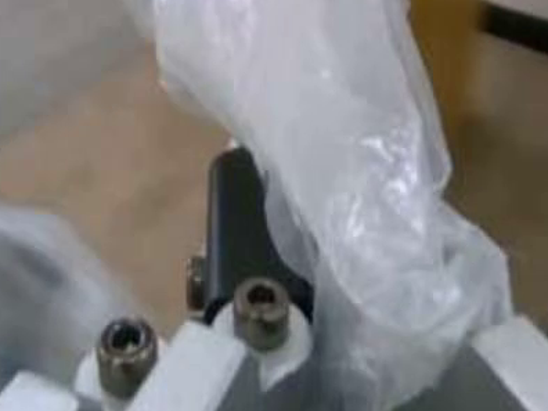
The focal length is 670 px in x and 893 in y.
Q1. How do pixel (498, 29) and pixel (159, 270) compare, which is closer to the camera?
A1. pixel (159, 270)

Q2. i need the depth for pixel (503, 213)
A2. 955 millimeters

Q3. Which is farther from the spot the photo was taken from, pixel (136, 287) or pixel (147, 98)?
A3. pixel (147, 98)

Q4. Camera distance of pixel (6, 148)?
A4. 1066 millimeters

Q5. What's the distance from my viewpoint to pixel (103, 147)?
A5. 1066 millimeters

Q6. Work out how far pixel (159, 270) is from pixel (503, 213).
A6. 477 millimeters

